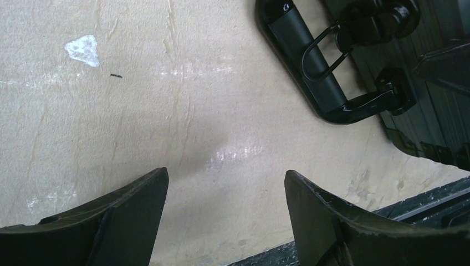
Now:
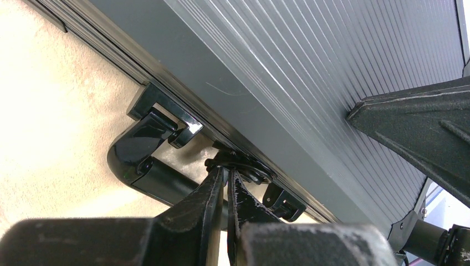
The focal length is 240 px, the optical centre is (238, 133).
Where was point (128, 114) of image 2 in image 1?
out of view
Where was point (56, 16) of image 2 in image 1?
out of view
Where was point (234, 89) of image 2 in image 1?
out of view
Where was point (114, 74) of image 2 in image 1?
out of view
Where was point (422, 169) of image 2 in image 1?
moved
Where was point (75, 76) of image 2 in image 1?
out of view
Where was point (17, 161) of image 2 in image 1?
out of view
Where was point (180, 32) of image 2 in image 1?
out of view
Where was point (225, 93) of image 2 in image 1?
out of view
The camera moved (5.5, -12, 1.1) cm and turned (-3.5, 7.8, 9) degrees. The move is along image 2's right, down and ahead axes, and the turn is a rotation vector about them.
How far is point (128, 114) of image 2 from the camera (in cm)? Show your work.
Match in image 1: out of view, so can't triangulate
Depth ≈ 11.8 cm
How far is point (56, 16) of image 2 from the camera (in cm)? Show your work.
Match in image 1: out of view, so can't triangulate
Depth ≈ 11.6 cm
